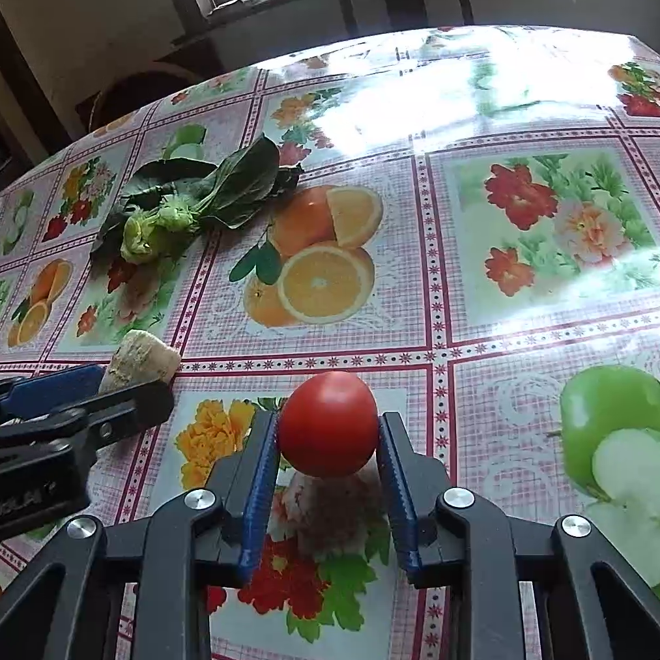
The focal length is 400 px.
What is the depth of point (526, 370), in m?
0.13
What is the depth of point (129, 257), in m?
0.23
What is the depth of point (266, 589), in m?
0.11
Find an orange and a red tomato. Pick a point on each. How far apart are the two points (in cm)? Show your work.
Orange: at (356, 207), depth ≈ 20.3 cm
Red tomato: at (327, 422), depth ≈ 11.0 cm
Difference in the image plane ≈ 8.8 cm
Depth difference = 20.3 - 11.0 = 9.3 cm
Distance = sqrt(difference in the image plane^2 + depth difference^2) = sqrt(8.8^2 + 9.3^2) = 12.8 cm
